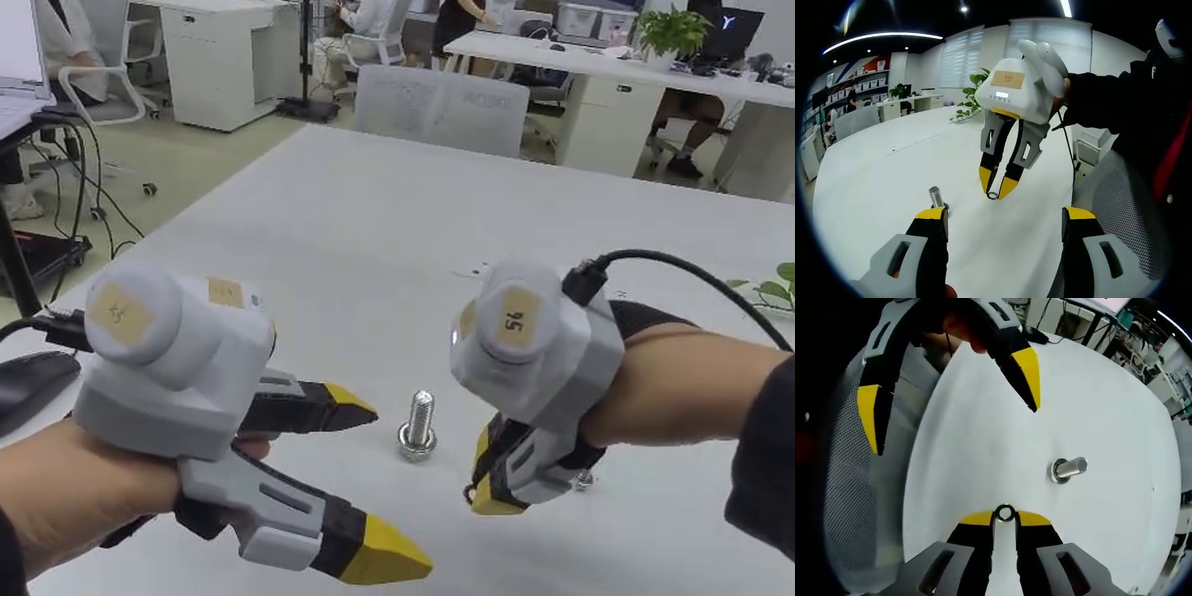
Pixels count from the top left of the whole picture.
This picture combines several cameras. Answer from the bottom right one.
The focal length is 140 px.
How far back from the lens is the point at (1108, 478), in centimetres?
18.7 centimeters
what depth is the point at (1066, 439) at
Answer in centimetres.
20.7 centimeters
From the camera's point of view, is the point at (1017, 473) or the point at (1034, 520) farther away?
the point at (1017, 473)
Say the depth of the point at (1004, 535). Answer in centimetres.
16.5 centimeters
